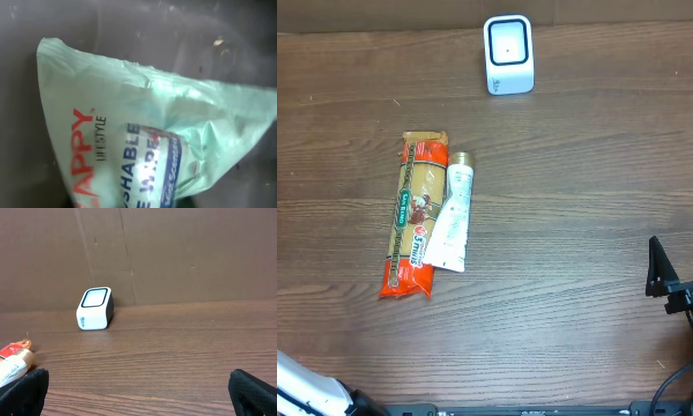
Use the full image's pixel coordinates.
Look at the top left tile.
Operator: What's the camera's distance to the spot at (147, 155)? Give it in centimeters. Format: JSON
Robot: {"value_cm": 6.8}
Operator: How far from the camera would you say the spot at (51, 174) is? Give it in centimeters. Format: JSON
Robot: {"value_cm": 10.9}
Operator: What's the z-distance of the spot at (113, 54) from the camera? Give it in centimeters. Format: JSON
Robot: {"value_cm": 11.8}
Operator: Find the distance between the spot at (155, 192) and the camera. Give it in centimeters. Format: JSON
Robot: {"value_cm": 6.8}
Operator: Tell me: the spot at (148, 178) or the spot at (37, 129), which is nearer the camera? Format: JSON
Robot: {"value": "spot at (148, 178)"}
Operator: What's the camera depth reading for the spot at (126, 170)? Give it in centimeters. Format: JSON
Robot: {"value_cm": 6.7}
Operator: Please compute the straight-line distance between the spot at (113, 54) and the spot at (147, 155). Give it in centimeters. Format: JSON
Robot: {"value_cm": 6.5}
